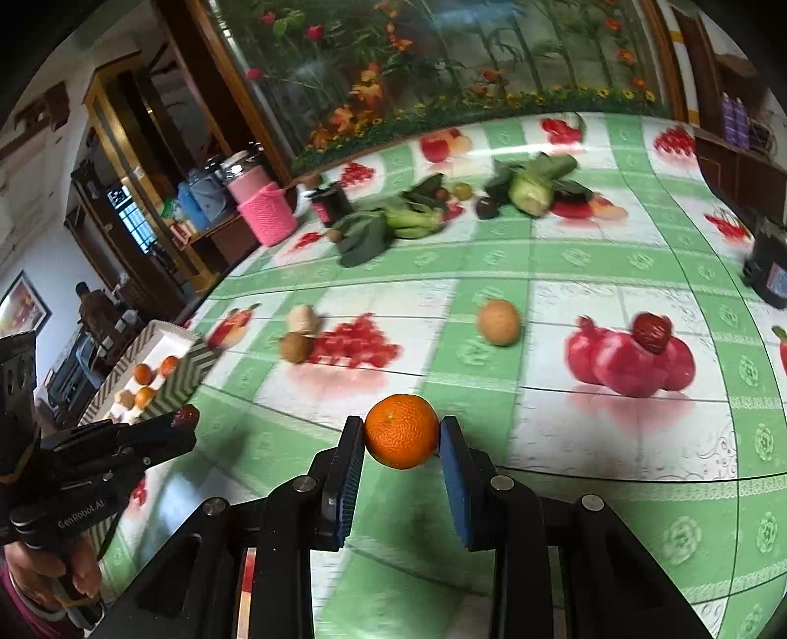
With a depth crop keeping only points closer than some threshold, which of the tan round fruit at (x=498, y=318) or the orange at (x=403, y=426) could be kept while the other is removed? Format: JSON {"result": "the orange"}
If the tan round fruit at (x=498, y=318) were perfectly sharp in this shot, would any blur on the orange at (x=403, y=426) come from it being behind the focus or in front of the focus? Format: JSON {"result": "in front of the focus"}
